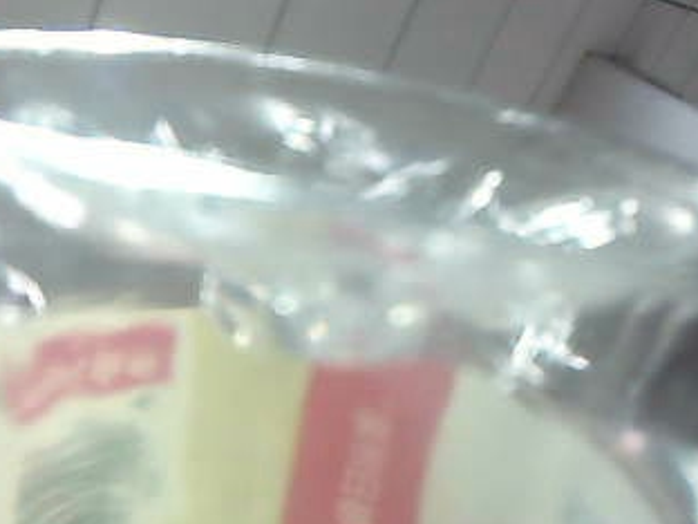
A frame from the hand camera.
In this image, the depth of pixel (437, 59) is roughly 291.0cm.
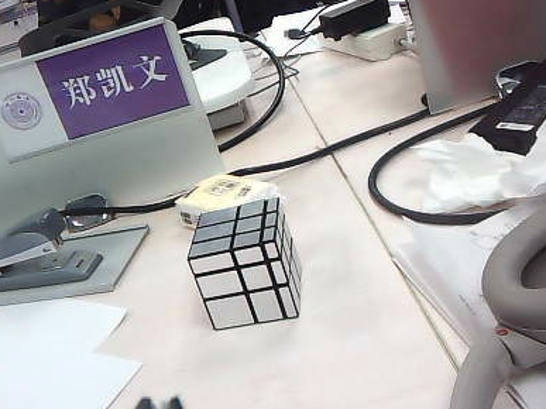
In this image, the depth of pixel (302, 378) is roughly 36.3cm.
